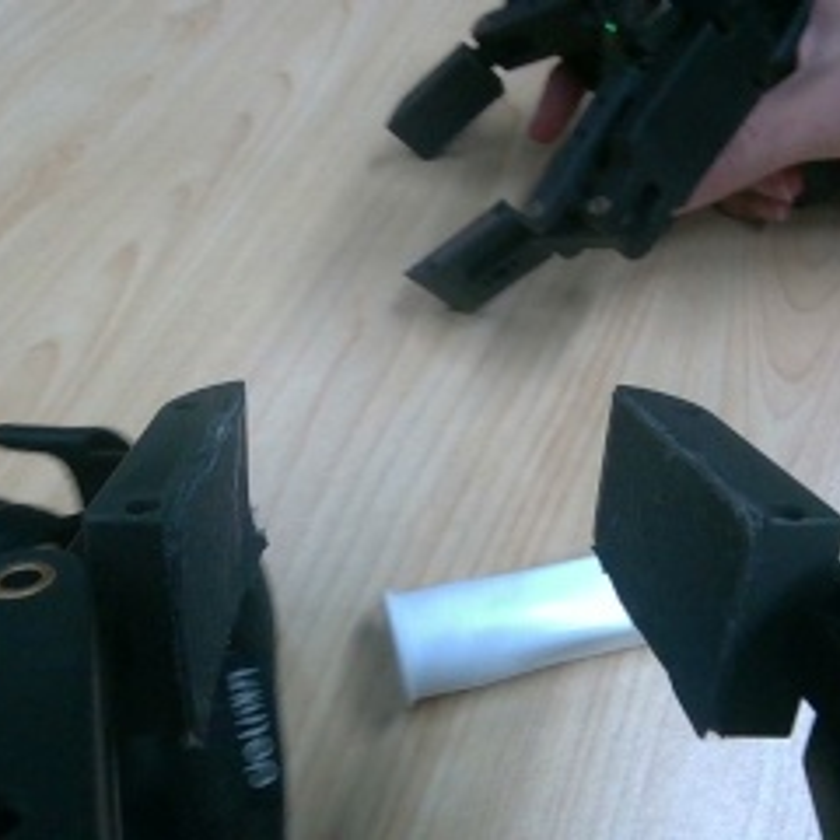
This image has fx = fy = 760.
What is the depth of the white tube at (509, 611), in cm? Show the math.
True span ≈ 2.2 cm
Edge pixels: (500, 575), (524, 670)
Span in pixels = √((524 − 500)² + (670 − 575)²) = 98 px
Depth = focal length × true span ÷ span in pixels = 760 × 2.2 ÷ 98 = 17.1 cm
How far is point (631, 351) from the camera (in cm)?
23.7
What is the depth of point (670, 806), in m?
0.166
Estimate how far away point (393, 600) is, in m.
0.173
